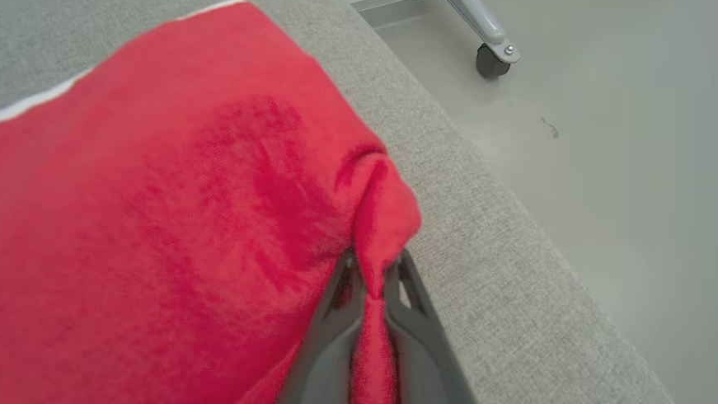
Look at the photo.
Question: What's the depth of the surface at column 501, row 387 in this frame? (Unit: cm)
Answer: ~15.5 centimeters

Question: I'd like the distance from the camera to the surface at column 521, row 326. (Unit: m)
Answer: ~0.172 meters

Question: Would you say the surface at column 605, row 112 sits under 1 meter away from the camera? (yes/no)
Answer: yes

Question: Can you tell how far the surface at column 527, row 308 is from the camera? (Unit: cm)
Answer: ~17.8 centimeters

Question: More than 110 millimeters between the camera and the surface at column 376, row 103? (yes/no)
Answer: yes

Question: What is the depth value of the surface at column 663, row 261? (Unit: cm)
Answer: ~52.7 centimeters

